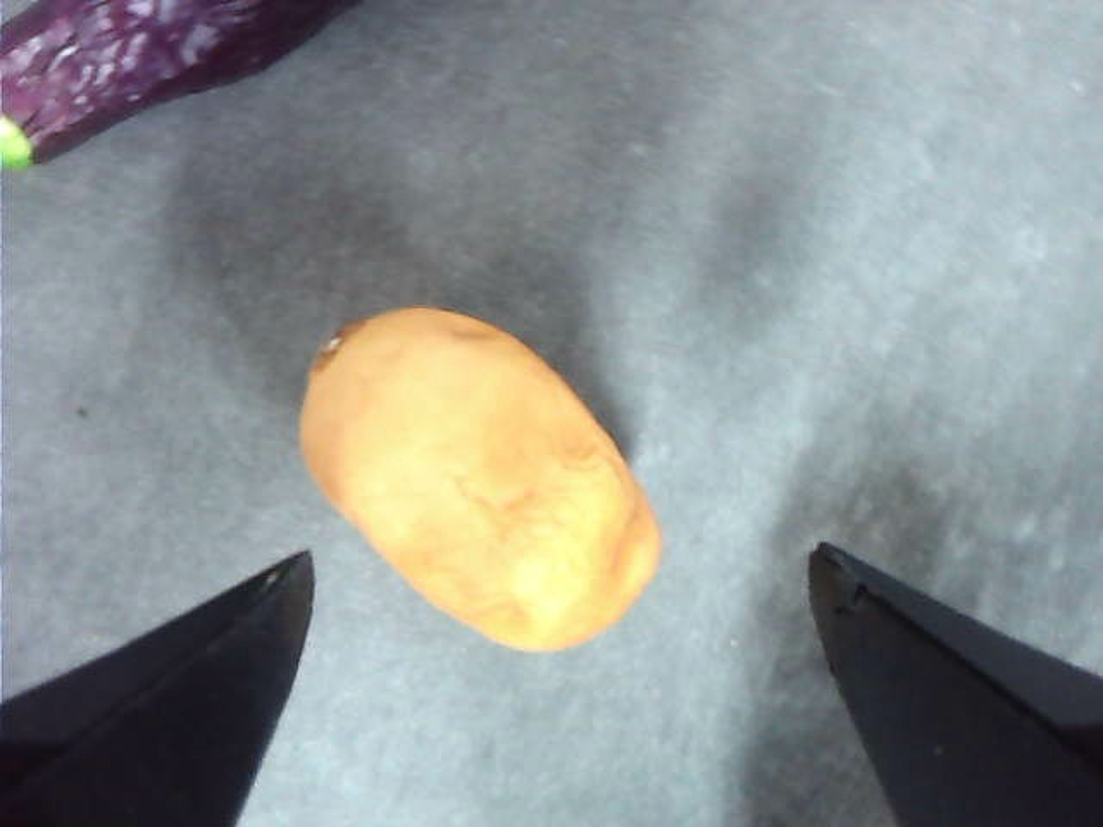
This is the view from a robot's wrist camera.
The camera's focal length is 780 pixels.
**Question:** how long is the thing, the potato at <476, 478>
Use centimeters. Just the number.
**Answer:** 9.1

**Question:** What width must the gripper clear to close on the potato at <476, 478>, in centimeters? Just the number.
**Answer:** 5.5

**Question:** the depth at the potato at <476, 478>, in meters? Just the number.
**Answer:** 0.158

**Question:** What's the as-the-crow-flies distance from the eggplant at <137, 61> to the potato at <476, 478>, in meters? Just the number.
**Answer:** 0.104

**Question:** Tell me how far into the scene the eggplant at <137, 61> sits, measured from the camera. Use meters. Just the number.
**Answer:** 0.152

